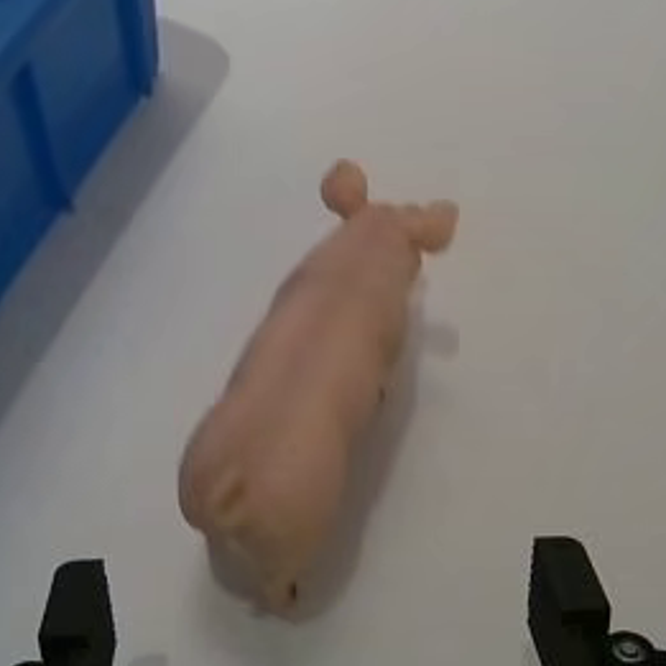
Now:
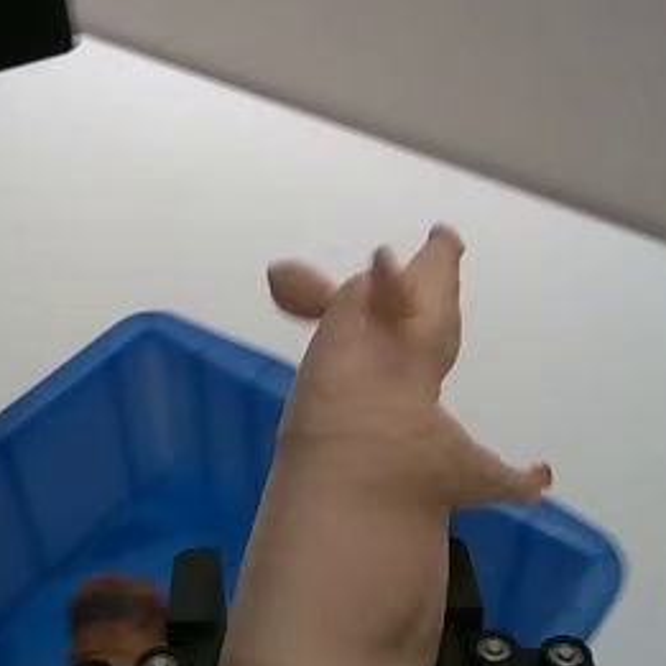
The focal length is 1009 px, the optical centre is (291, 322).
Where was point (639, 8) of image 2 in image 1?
out of view
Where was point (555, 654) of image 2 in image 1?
on the gripper
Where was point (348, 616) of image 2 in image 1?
moved
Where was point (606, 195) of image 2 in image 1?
out of view
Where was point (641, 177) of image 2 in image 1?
out of view
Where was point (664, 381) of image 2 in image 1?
out of view
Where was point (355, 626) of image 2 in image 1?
moved
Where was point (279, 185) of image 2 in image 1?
out of view
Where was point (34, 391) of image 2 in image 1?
out of view
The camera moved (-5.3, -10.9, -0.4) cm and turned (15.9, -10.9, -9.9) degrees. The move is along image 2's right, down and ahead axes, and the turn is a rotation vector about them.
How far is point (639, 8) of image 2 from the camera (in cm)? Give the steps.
Same point in image 1: out of view, so can't triangulate
Depth ~ 45.2 cm
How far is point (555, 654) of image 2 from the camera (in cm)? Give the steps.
Same point in image 1: it moves with the camera, so can't triangulate
Depth ~ 14.5 cm
